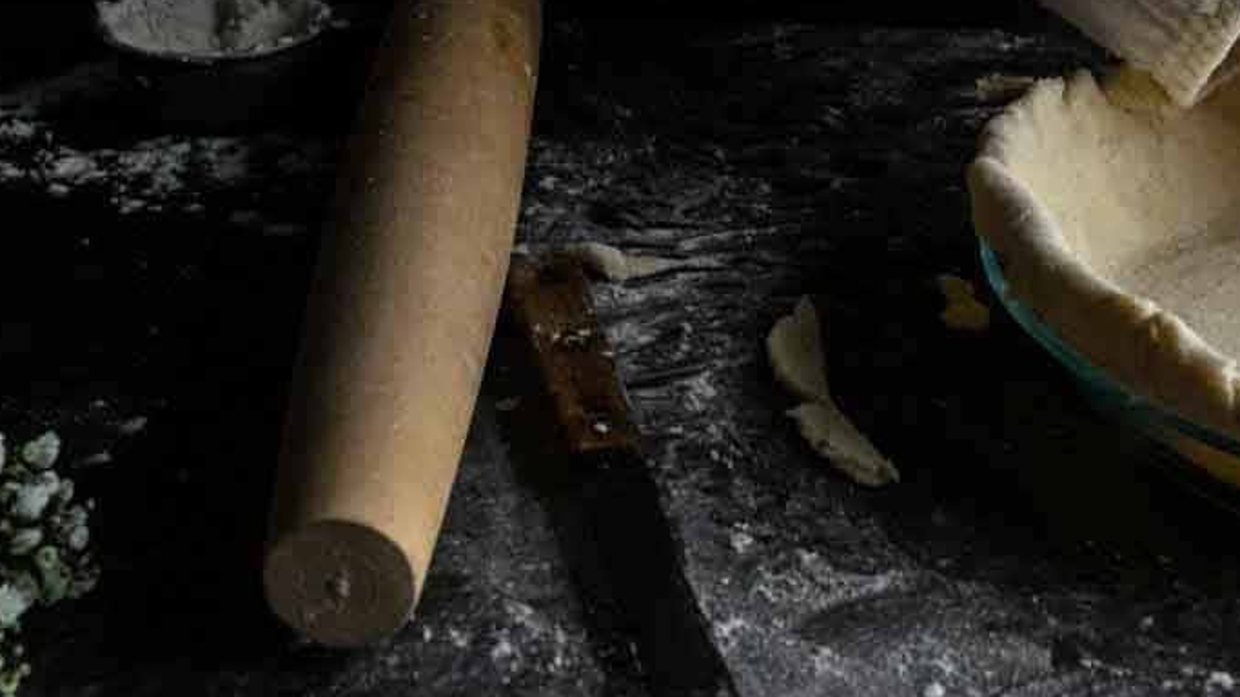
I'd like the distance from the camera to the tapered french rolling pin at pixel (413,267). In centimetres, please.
89.2
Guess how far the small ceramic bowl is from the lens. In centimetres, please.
109.4
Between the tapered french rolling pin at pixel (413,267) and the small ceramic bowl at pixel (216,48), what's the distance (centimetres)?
22.8
